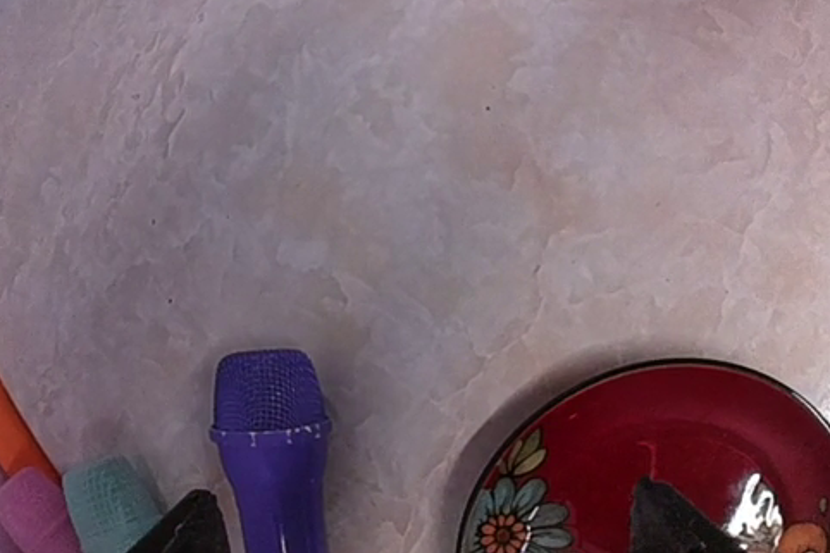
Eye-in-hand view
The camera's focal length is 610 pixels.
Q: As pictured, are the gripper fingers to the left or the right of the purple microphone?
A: right
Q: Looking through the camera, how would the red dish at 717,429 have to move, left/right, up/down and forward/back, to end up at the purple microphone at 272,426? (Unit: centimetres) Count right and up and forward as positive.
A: (-16.5, +0.2, +1.1)
